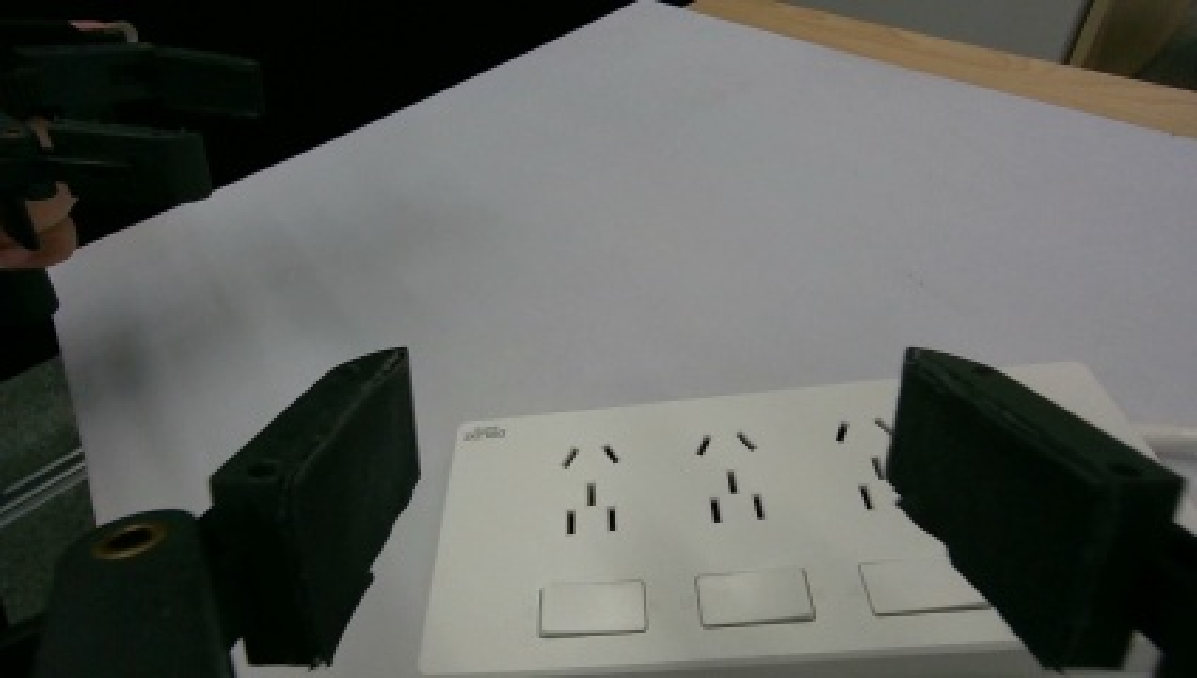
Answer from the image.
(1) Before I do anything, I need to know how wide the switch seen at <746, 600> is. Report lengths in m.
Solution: Approximately 0.013 m
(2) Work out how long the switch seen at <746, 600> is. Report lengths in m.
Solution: Approximately 0.028 m
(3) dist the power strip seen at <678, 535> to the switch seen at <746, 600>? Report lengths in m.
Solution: Approximately 0.026 m
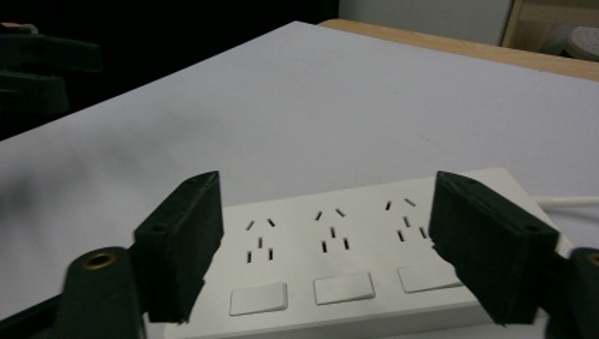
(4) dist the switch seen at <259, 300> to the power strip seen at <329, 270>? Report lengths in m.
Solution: Approximately 0.040 m
